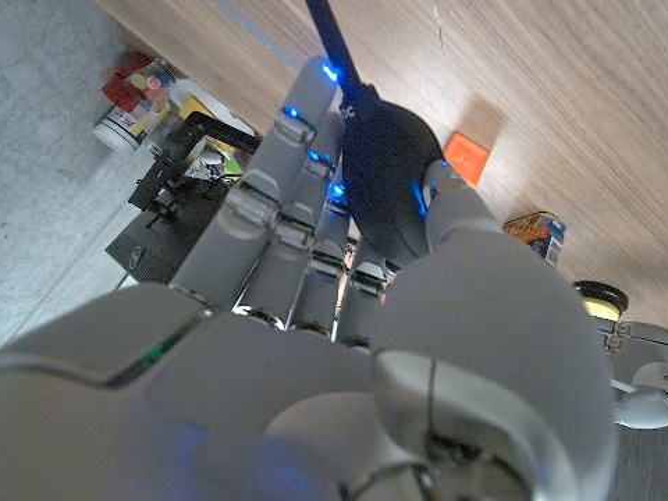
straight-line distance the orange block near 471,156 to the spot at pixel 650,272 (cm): 31.3
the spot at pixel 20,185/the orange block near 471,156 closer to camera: orange block near 471,156
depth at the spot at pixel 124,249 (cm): 105.1
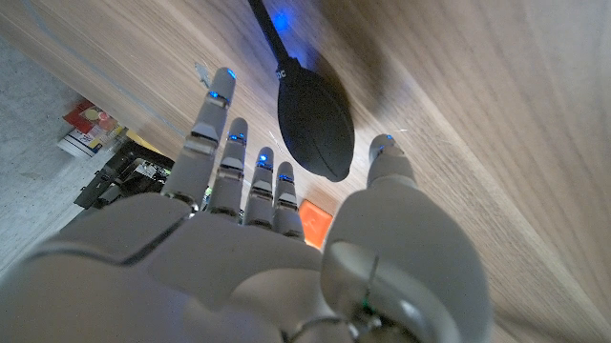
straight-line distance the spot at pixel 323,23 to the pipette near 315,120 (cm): 5.4
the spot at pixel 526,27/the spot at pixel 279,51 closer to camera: spot at pixel 526,27
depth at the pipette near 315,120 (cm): 14.5
